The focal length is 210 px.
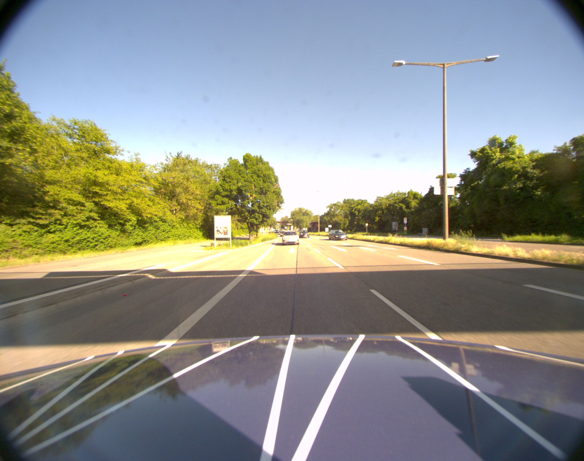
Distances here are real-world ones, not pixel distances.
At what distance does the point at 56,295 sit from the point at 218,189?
22.4 m

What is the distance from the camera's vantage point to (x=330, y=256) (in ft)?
39.6

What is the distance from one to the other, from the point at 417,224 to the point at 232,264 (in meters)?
45.3

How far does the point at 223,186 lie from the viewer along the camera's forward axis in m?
25.6

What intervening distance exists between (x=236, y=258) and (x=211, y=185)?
55.2 feet

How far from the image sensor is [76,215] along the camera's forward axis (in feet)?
42.1

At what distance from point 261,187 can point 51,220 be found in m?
18.1

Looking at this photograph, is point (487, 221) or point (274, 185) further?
point (487, 221)

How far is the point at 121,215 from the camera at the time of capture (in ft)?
51.6

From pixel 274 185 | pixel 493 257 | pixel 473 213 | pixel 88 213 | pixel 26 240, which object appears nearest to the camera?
pixel 493 257

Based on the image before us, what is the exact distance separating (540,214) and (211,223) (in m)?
42.1

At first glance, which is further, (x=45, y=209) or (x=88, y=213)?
(x=88, y=213)

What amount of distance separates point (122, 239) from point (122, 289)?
13.3 m

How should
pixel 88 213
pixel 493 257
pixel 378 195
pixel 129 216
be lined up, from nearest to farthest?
pixel 493 257 < pixel 88 213 < pixel 129 216 < pixel 378 195

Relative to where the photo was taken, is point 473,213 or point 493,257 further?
point 473,213

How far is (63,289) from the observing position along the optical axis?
19.7 feet

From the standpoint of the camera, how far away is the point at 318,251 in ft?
48.8

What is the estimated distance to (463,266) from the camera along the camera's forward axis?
788 cm

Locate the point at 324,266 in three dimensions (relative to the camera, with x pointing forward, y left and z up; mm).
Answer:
(8743, -1317, -1437)

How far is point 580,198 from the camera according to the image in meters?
20.3

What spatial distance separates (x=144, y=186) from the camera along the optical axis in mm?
16357

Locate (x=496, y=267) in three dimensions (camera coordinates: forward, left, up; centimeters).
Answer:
(752, -744, -125)

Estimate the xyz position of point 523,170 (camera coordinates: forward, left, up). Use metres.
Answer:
(24.42, -27.37, 7.35)
